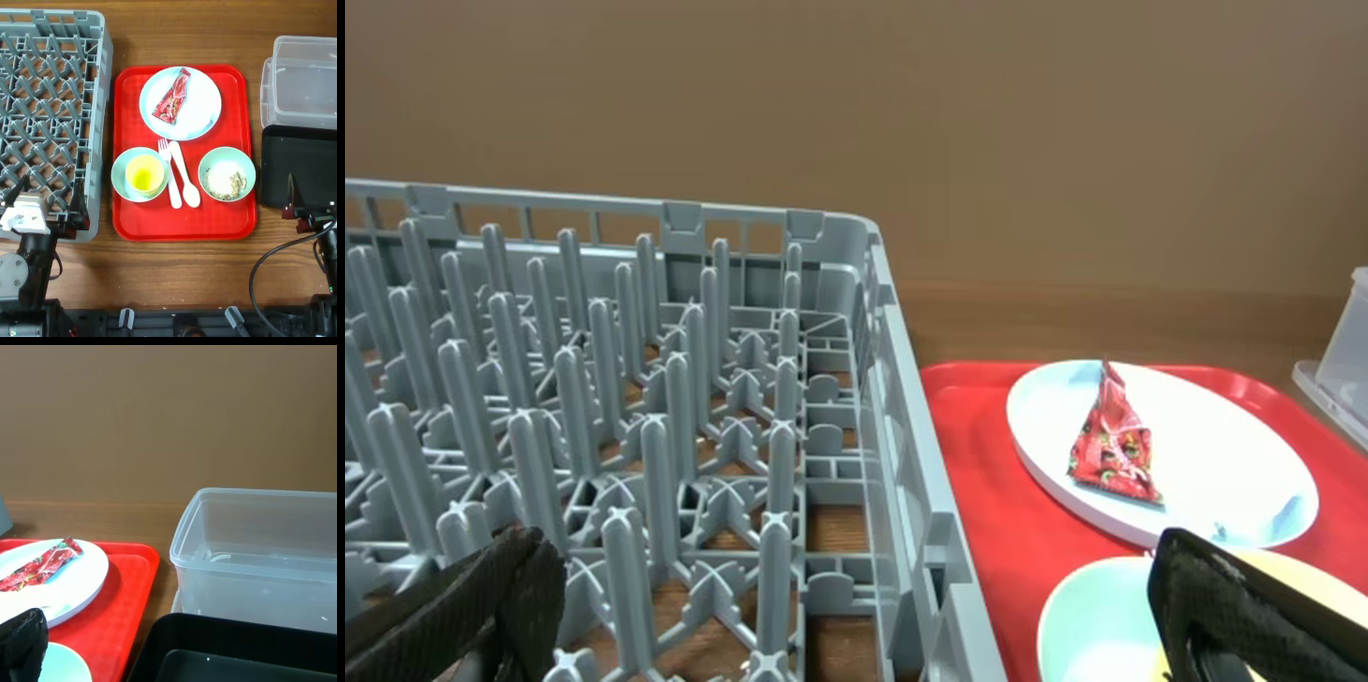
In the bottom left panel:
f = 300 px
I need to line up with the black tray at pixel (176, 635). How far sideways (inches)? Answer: left by 0.7 in
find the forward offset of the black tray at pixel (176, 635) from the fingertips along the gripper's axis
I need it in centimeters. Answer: 14.9 cm
